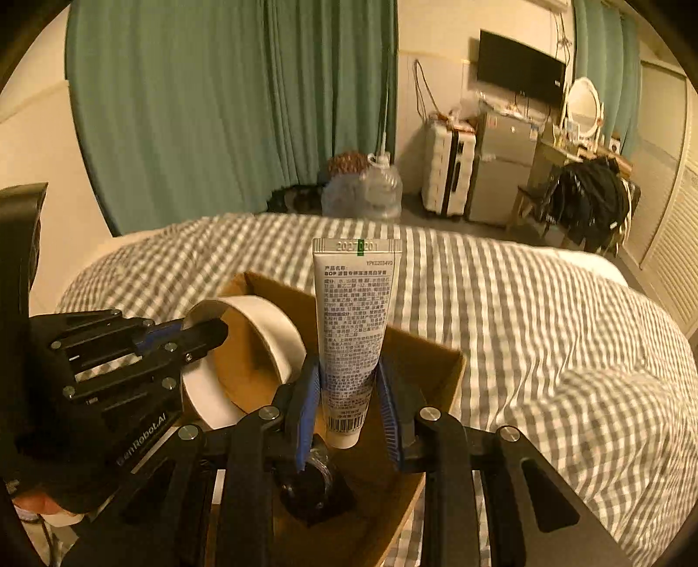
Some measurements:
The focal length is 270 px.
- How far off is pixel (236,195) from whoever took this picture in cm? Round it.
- 136 centimetres
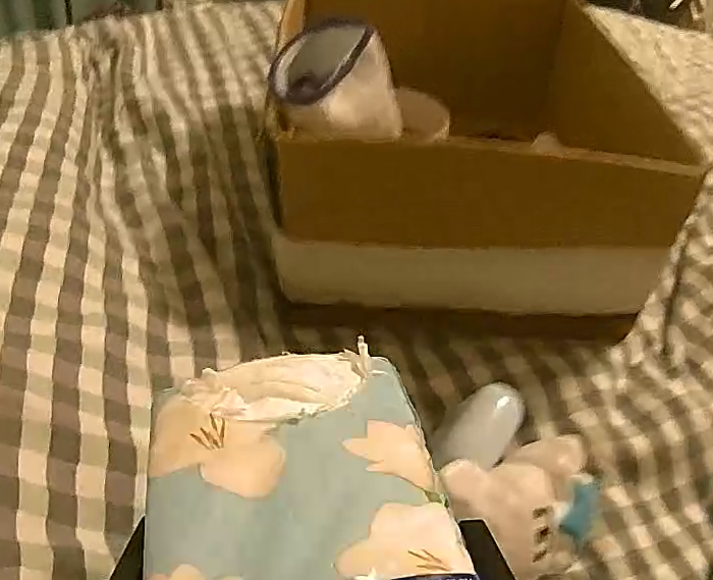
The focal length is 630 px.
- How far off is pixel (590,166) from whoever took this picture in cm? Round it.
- 23 centimetres
